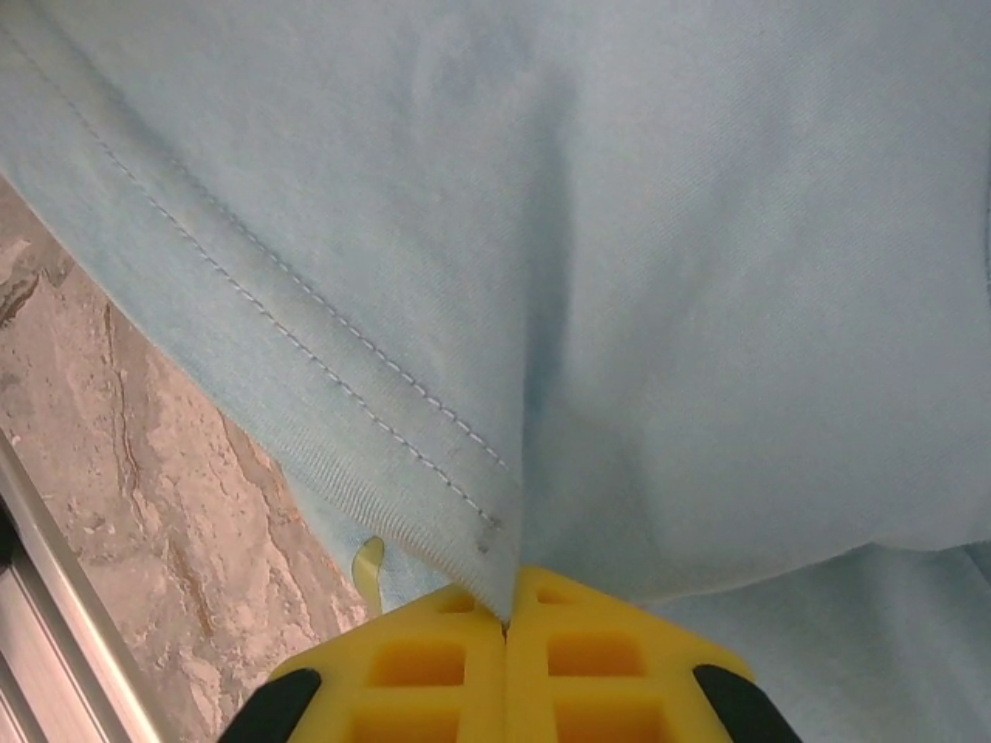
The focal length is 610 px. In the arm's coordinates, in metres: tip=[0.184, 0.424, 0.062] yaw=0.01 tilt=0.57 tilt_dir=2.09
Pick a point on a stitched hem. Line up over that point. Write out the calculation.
Stitched hem: at (312, 356)
Spot straight below the gripper: (542, 560)
Offset right in the picture ≈ -0.023 m
Offset up in the picture ≈ 0.038 m
Picture right, in the arm's axes = (cos(yaw), sin(yaw)) = (cos(0.01), sin(0.01)) = (1.000, 0.010)
Picture up, in the arm's axes = (-sin(yaw), cos(yaw)) = (-0.010, 1.000)
Move = offset right * picture right + offset up * picture up = -0.023 * (1.000, 0.010) + 0.038 * (-0.010, 1.000) = (-0.023, 0.038) m
Target = tip + move = (0.184, 0.424) + (-0.023, 0.038) = (0.161, 0.462) m
Distance to move = sqrt((-0.023)^2 + 0.038^2) = 0.044 m
Lined up already (within 0.02 m)? 0.044 >= 0.02, so no
